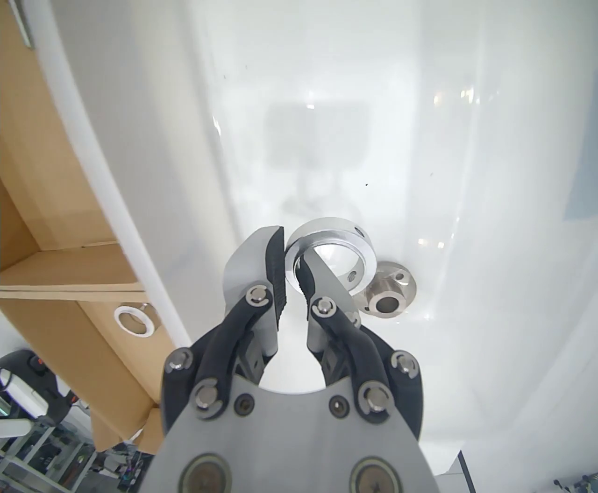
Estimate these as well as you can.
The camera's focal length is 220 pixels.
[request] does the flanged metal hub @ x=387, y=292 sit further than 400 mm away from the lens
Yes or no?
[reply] no
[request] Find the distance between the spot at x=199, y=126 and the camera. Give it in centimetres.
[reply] 15.4 cm
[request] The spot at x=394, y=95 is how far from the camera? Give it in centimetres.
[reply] 13.4 cm
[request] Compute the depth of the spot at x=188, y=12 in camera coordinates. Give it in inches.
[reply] 4.8 in
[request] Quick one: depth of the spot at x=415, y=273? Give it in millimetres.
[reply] 191 mm
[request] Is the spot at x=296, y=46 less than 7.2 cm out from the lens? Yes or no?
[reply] no
